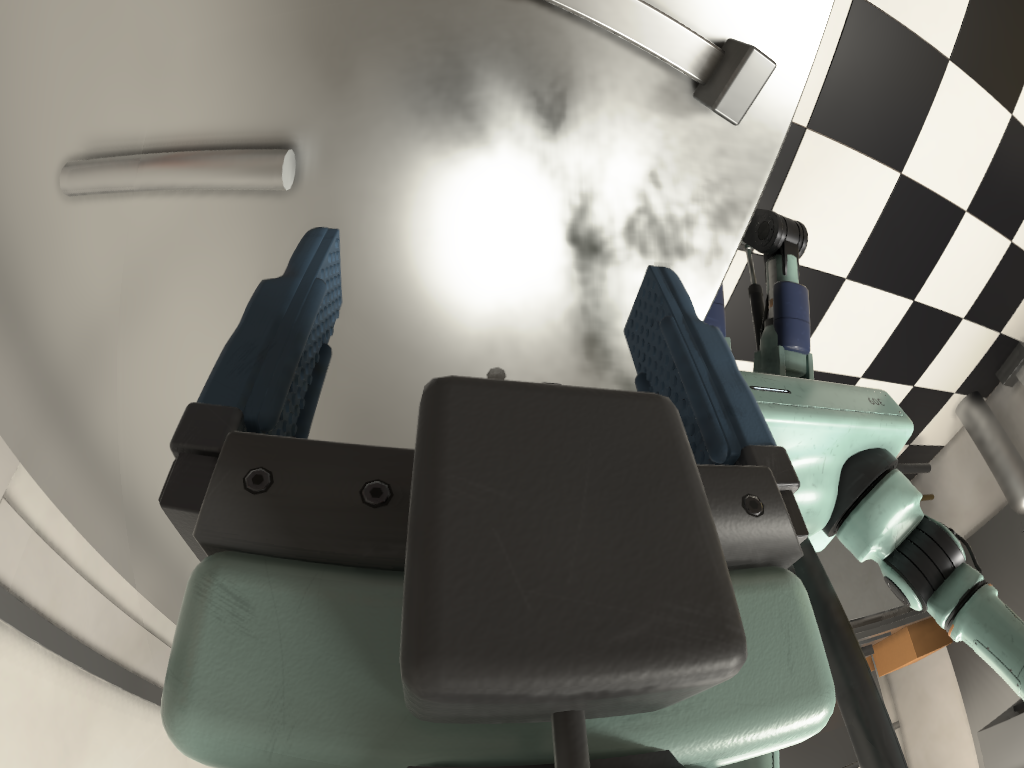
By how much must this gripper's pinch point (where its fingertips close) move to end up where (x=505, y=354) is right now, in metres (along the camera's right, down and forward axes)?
(0.002, 0.014, 0.153)

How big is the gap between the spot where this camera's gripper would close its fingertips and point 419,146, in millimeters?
104

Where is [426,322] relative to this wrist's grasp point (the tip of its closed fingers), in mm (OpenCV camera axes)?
(-43, -3, 133)

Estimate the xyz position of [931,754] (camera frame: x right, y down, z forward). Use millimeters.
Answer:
(2444, 2159, 1610)

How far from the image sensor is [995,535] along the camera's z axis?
5.482ft

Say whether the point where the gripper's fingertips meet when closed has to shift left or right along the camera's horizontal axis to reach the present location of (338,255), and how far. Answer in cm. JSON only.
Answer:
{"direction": "left", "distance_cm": 4.5}

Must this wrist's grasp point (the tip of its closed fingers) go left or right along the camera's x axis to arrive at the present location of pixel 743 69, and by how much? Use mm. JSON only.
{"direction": "right", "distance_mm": 102}

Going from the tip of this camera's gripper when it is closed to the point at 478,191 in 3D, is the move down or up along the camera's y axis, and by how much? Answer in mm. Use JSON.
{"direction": "up", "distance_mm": 61}

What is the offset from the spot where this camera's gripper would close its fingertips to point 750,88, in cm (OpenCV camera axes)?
(10.7, -9.3, 1.6)

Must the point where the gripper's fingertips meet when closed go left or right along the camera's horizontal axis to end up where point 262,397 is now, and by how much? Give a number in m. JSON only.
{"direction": "left", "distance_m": 0.042}

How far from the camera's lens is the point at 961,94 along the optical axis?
0.869 meters

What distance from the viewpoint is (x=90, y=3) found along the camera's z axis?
130 millimetres

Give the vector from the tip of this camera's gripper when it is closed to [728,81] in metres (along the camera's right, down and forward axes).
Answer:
(0.097, -0.094, 0.016)

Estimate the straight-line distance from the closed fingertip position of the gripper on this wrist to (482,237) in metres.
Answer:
0.105

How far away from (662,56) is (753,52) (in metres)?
0.040

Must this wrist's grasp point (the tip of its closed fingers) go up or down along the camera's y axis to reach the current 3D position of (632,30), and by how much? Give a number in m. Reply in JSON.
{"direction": "up", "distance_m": 0.116}

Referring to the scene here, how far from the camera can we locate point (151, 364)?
0.296m

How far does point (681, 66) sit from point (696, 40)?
0.047 feet

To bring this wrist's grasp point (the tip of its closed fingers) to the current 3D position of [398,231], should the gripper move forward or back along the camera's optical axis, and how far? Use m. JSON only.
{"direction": "forward", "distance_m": 0.090}

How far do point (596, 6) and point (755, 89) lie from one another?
7.5 cm
